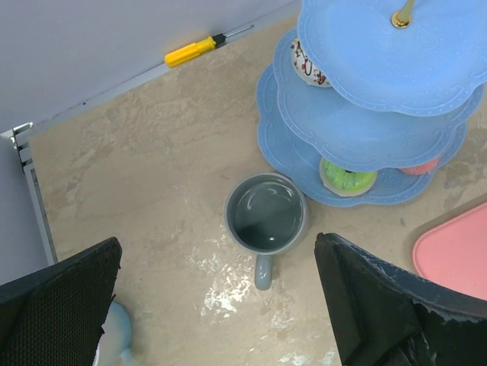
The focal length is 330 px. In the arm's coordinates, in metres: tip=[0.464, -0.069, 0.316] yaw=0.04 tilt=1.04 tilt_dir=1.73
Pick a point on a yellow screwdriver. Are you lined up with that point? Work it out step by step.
Yellow screwdriver: at (198, 50)
Spot straight below the gripper: (268, 247)
Error right in the picture ≈ -0.111 m
Error up in the picture ≈ 0.296 m
Picture right, in the arm's axes = (cos(yaw), sin(yaw)) = (cos(0.04), sin(0.04)) = (0.999, 0.040)
Picture up, in the arm's axes = (-sin(yaw), cos(yaw)) = (-0.040, 0.999)
Move = error right * picture right + error up * picture up = -0.111 * (0.999, 0.040) + 0.296 * (-0.040, 0.999) = (-0.123, 0.291) m
New position = tip + move = (0.464, -0.069) + (-0.123, 0.291) = (0.341, 0.222) m
Distance to move = sqrt((-0.123)^2 + 0.291^2) = 0.316 m
Lined up (within 0.02 m)? 0.316 >= 0.02, so no
